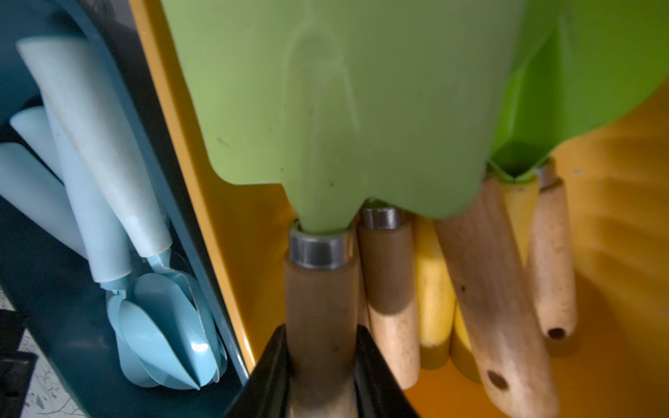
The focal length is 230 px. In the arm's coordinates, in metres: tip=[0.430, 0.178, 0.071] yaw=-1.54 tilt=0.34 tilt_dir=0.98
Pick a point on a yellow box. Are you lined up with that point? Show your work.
Yellow box: pixel (231, 203)
Where the gripper would land: (326, 338)
Offset right in the picture ≈ -0.039 m
Offset up in the picture ≈ 0.050 m
Picture right, in the arm's axes = (cos(yaw), sin(yaw)) = (cos(-1.54), sin(-1.54)) = (0.031, -1.000)
Picture up, in the arm's axes = (-sin(yaw), cos(yaw)) = (1.000, 0.031)
Move = offset right × picture right + offset up × picture up = -0.039 × (0.031, -1.000) + 0.050 × (1.000, 0.031) = (0.049, 0.041) m
Target = tip + move = (0.430, 0.178) + (0.049, 0.041) = (0.479, 0.219) m
Length of the move = √(0.049² + 0.041²) = 0.064 m
Lined up (within 0.02 m)? 0.064 ≥ 0.02, so no
